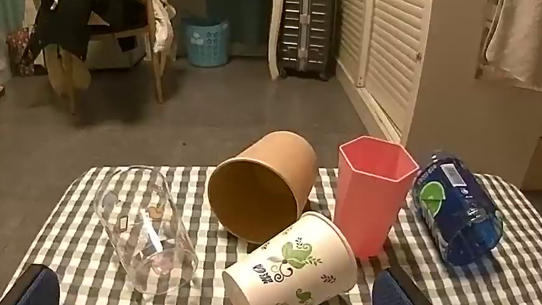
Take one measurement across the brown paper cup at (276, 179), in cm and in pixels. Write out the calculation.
Actual size ≈ 10.9 cm
Opposite edges: (218, 219), (315, 154)
Size in pixels = √((315 - 218)² + (219 - 154)²) = 117 px
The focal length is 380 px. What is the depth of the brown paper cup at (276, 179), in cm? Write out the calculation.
Depth = focal length × actual size / size in pixels = 380 × 10.9 / 117 = 35.4 cm
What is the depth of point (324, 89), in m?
2.075
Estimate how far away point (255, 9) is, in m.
2.295
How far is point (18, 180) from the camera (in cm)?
130.9
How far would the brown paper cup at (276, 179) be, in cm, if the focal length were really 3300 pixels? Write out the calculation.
Depth = focal length × actual size / size in pixels = 3300 × 10.9 / 117 = 307.4 cm
